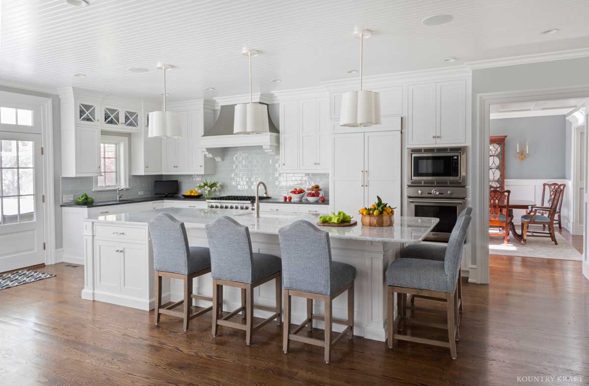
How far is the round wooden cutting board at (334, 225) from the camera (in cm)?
345.7
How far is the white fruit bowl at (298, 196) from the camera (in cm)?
633.6
